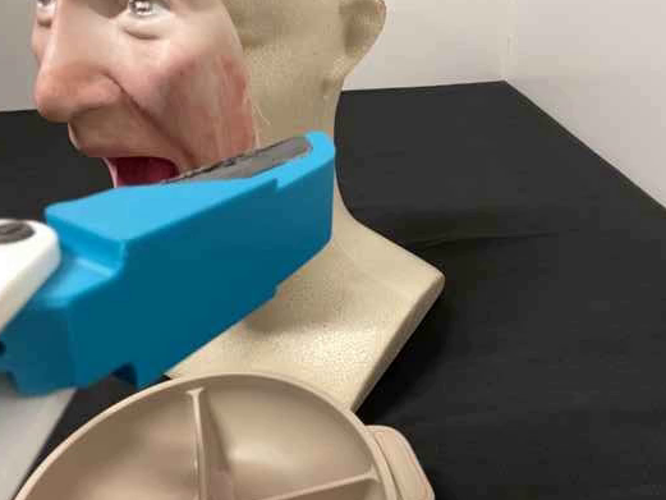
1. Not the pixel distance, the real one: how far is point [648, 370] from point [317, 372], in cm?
about 22.6 centimetres
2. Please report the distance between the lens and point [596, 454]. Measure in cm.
about 32.6 centimetres
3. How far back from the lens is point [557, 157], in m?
about 0.655 metres
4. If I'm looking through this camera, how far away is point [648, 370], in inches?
about 14.8 inches
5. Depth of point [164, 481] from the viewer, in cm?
about 31.2 centimetres
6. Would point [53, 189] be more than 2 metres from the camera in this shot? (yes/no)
no
